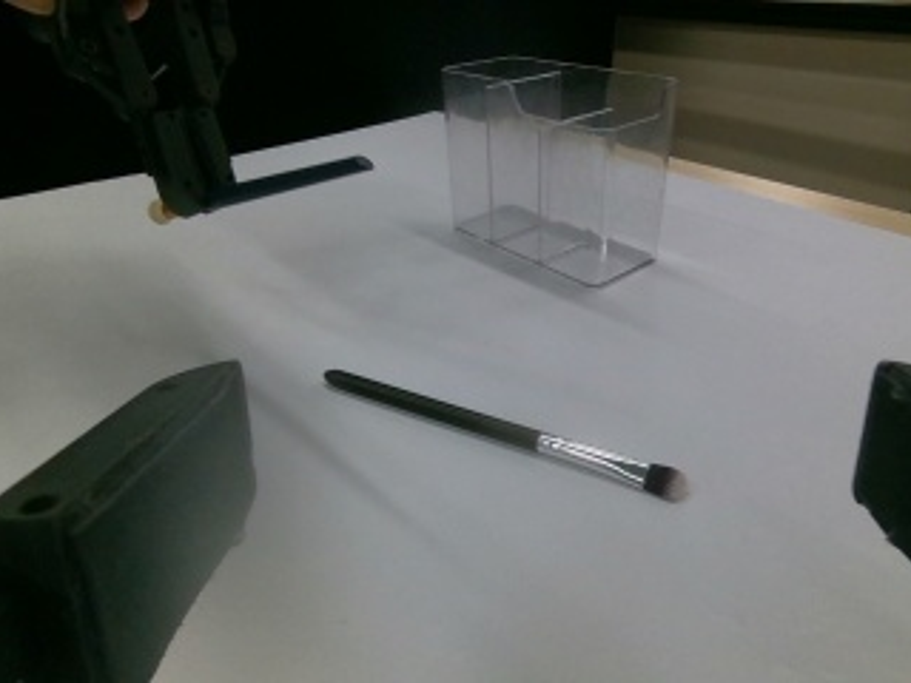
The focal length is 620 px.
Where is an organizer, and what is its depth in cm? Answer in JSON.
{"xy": [559, 126], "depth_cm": 30.6}
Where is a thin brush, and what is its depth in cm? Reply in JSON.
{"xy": [661, 479], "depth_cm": 20.8}
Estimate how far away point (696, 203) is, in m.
0.436
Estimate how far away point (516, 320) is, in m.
0.311
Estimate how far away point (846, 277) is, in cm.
33.8
